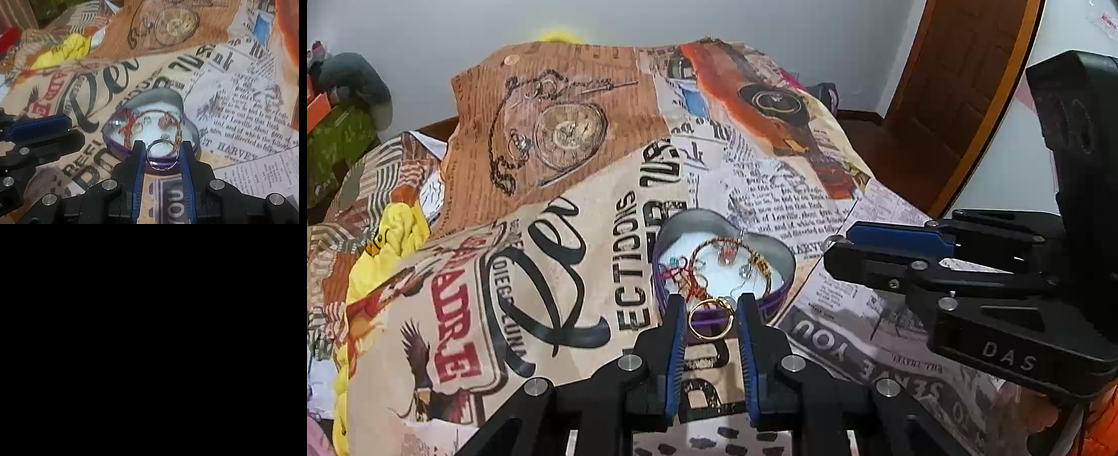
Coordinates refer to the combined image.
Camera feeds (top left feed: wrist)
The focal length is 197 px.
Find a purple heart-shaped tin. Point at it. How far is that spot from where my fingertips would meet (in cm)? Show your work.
Where the fingertips would meet: pixel (160, 153), depth ≈ 12.9 cm
Purple heart-shaped tin: pixel (191, 127), depth ≈ 20.0 cm
Forward = object depth - fingertip depth = 20.0 - 12.9 = 7.1 cm
Right of the fingertips ≈ 3.2 cm
Down from the fingertips ≈ -0.7 cm
Straight-line distance = √(forward² + right² + down²) = √(7.1² + 3.2² + (-0.7)²) = 7.8 cm
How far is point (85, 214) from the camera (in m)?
0.060
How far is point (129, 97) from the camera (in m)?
0.273
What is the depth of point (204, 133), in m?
0.227
